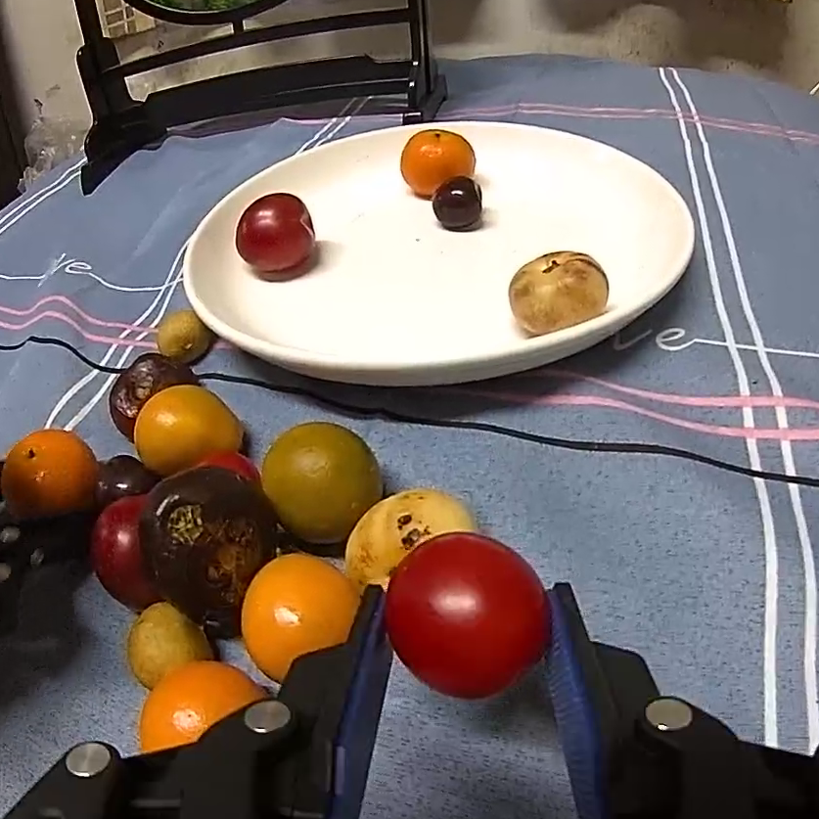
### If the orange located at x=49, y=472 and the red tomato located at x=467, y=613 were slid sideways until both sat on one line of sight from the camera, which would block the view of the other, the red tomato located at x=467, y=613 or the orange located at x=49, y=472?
The red tomato.

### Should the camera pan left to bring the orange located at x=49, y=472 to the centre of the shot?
Yes.

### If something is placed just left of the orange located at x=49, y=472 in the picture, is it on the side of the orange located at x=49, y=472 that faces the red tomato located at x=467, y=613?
No.

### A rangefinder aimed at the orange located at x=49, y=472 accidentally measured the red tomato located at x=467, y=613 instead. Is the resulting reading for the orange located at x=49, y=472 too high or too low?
Too low.

